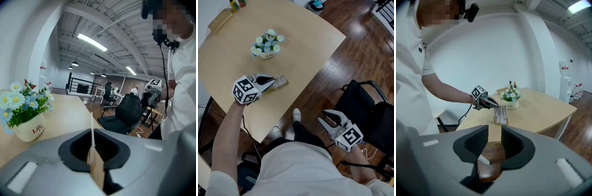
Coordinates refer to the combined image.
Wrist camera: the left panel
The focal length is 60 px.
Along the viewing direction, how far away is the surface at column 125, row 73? 406.5 centimetres
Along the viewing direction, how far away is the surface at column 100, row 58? 311.1 centimetres
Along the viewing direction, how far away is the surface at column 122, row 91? 433.4 centimetres
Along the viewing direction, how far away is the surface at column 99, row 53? 252.7 centimetres
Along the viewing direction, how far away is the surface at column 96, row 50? 236.6 centimetres
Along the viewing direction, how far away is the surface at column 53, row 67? 230.5 centimetres
